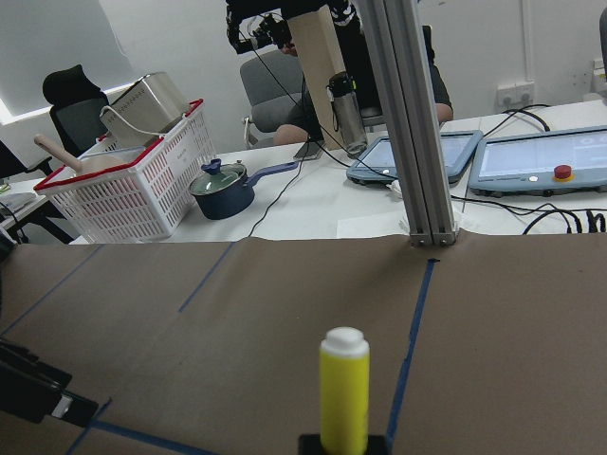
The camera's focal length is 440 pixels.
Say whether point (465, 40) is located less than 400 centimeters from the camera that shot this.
Yes
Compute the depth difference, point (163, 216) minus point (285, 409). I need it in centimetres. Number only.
65.5
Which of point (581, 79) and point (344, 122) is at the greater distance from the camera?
point (581, 79)
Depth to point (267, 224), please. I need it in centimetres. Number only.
111.5
